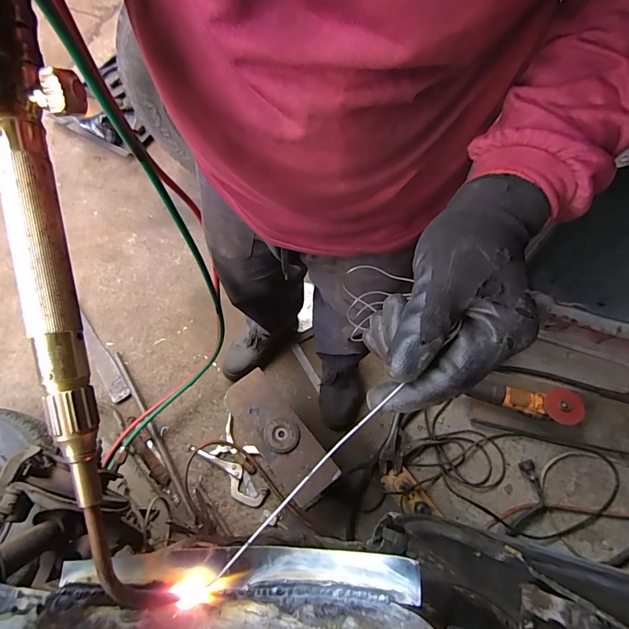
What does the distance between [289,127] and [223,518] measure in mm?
1098

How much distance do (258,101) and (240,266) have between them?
472mm

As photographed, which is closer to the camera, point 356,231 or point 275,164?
point 275,164

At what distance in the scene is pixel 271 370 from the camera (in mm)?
1264

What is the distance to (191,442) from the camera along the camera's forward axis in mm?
1153

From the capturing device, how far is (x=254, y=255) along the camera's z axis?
2.277 feet

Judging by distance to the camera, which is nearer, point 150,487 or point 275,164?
point 275,164

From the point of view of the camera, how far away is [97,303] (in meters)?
1.36

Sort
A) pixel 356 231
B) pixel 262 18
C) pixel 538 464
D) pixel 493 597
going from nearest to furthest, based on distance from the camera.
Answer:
1. pixel 262 18
2. pixel 493 597
3. pixel 356 231
4. pixel 538 464

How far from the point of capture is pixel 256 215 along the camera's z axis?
1.580 feet

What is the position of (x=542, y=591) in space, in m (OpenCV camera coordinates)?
(0.139, 0.170, 0.251)

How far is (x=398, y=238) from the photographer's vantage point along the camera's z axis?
507 millimetres

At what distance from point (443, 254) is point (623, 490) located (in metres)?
1.35

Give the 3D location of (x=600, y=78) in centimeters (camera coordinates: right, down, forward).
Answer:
(17.5, -14.5, 26.6)

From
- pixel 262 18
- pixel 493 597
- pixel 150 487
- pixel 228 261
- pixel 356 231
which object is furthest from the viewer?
pixel 150 487

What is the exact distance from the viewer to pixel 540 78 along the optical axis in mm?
299

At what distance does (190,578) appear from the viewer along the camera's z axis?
0.25m

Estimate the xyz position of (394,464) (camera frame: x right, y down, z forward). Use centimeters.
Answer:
(22.1, 42.6, 113.4)

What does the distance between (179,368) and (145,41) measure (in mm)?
1074

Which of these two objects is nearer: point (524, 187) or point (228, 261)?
point (524, 187)

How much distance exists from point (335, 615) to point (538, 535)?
3.732 feet

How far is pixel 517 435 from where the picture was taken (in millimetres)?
1232

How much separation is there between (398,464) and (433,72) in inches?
41.46
